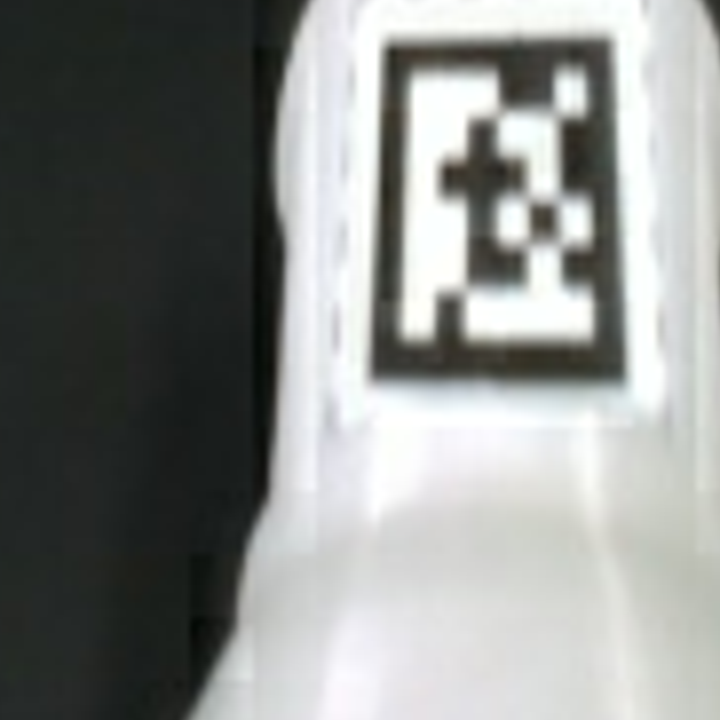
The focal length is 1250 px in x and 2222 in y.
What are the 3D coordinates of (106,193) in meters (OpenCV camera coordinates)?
(-0.030, -0.011, 0.149)

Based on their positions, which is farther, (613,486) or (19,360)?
(19,360)

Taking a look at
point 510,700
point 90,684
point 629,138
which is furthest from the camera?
point 90,684

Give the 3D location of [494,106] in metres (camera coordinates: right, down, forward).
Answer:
(0.011, -0.012, 0.105)

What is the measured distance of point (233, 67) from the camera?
153 millimetres

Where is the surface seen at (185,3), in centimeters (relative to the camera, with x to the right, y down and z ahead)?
(-2.2, -2.5, 15.5)

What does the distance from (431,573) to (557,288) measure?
0.021 m

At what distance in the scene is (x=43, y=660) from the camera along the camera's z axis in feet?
0.443

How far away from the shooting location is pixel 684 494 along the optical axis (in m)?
0.092

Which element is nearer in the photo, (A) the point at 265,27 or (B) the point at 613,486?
(B) the point at 613,486

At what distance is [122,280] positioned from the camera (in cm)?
14.6

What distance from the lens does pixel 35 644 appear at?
136mm

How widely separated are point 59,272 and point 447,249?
0.203ft

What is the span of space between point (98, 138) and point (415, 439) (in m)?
0.069

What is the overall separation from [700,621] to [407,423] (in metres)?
0.023

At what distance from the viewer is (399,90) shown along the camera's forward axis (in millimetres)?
107

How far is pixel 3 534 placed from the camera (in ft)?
0.456

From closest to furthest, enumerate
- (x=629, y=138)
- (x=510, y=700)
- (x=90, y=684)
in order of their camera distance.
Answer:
1. (x=510, y=700)
2. (x=629, y=138)
3. (x=90, y=684)

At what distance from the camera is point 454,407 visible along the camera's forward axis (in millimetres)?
96

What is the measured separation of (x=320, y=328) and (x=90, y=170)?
58mm

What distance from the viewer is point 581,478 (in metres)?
0.091

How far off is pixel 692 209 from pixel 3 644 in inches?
3.02

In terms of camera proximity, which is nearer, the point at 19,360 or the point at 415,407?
the point at 415,407
